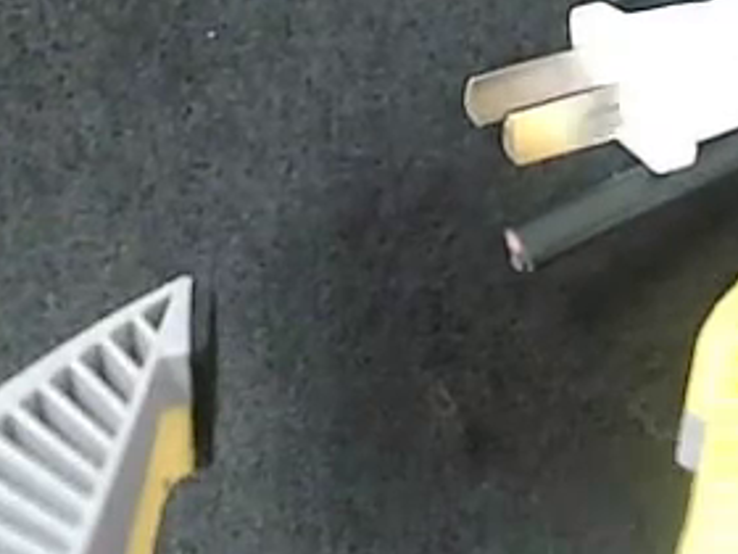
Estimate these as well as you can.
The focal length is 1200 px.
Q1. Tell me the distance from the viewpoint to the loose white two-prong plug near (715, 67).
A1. I'd estimate 5.2 inches.

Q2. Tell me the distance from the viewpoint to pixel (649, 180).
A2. I'd estimate 5.5 inches.

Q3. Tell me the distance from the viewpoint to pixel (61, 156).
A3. I'd estimate 5.9 inches.

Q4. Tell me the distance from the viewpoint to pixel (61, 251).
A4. I'd estimate 5.9 inches.

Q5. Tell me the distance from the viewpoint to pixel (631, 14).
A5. I'd estimate 5.8 inches.

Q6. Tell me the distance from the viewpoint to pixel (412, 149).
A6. I'd estimate 5.8 inches.

